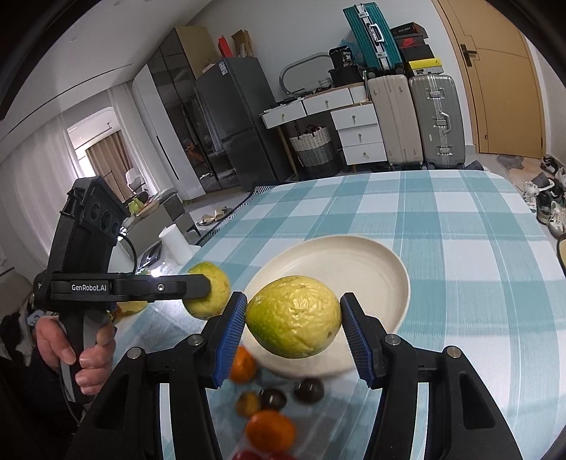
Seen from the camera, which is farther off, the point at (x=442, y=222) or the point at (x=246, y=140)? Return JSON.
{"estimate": "point at (x=246, y=140)"}
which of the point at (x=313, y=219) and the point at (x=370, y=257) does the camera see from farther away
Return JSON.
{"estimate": "point at (x=313, y=219)"}
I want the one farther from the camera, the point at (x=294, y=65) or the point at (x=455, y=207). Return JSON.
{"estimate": "point at (x=294, y=65)"}
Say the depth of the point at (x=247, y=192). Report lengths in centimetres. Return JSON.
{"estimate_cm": 241.8}
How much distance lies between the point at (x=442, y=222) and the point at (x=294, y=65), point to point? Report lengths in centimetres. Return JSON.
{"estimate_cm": 218.8}
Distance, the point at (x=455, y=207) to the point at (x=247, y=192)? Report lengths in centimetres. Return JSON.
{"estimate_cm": 233.2}
